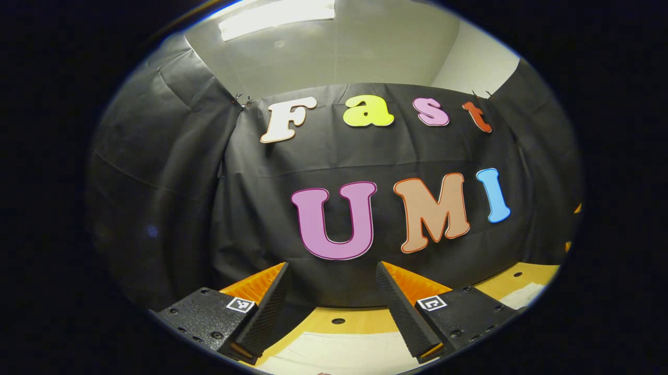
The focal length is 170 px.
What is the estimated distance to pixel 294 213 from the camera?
59.9 centimetres

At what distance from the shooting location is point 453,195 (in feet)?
1.81

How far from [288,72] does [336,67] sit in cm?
61.2

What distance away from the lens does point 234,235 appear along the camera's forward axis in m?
0.57

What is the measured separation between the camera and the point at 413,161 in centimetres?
62.4

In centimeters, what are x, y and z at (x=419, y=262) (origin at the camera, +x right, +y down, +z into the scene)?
(31.7, 30.2, 50.9)

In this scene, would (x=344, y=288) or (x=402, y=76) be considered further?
(x=402, y=76)

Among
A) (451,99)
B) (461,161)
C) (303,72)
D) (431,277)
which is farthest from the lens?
(303,72)

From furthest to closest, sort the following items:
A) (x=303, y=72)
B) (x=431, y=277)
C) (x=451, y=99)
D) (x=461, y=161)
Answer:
(x=303, y=72), (x=451, y=99), (x=461, y=161), (x=431, y=277)

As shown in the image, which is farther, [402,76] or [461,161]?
[402,76]

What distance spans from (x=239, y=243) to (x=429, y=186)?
79.3cm

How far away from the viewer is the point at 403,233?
537 mm

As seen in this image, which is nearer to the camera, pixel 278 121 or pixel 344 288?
pixel 344 288

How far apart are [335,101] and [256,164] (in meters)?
0.59

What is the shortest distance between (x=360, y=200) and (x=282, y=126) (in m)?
0.60

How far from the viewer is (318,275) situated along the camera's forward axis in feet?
1.81

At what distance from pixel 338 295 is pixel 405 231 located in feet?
1.25

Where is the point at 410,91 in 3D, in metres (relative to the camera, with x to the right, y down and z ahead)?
(0.487, -0.712, 0.804)

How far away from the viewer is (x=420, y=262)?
0.51 m

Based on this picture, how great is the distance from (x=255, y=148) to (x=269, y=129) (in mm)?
161

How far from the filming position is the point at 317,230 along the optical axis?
22.45 inches

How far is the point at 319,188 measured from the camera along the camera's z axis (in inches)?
23.96

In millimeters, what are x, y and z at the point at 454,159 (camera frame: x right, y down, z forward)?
(550, -163, 607)
